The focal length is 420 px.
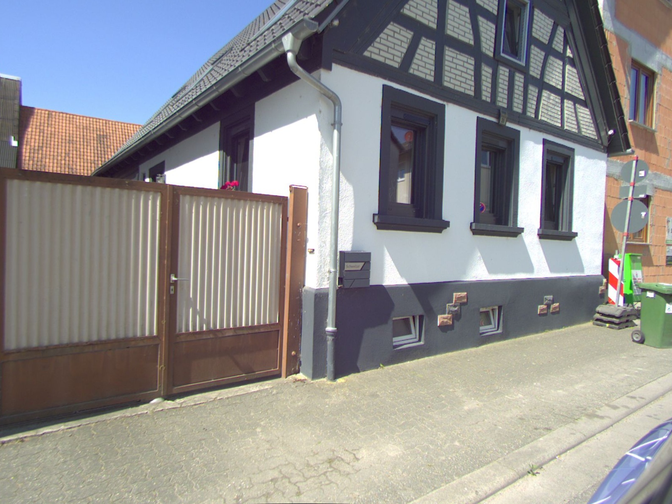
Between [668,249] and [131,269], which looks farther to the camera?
[668,249]

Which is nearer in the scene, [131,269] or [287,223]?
[131,269]

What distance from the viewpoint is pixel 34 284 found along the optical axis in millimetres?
2947

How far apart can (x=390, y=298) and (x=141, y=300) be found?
269cm

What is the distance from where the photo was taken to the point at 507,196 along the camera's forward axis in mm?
6595

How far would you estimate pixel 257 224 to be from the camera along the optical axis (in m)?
4.12

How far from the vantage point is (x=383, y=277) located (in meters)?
4.91

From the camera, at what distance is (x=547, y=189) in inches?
280

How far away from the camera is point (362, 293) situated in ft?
15.1

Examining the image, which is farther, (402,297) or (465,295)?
(465,295)

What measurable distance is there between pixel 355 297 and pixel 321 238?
0.75m

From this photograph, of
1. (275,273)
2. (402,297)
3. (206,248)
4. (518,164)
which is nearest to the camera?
(206,248)

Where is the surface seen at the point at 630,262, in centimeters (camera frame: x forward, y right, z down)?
(912, 605, 21)

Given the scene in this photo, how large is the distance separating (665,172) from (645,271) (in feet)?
8.68

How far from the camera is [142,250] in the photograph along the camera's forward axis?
3.42m

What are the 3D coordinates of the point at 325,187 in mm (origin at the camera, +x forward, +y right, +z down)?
(4366, -116, -656)

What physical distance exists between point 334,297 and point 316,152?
1.47 m

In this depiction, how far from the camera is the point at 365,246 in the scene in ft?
15.4

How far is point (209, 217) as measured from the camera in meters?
3.79

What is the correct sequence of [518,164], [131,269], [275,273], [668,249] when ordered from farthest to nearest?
[668,249], [518,164], [275,273], [131,269]

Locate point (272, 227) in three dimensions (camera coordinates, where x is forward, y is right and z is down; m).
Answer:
(4.23, -0.66, -0.24)

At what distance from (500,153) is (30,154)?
87.7 ft

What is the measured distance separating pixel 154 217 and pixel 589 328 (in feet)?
23.8
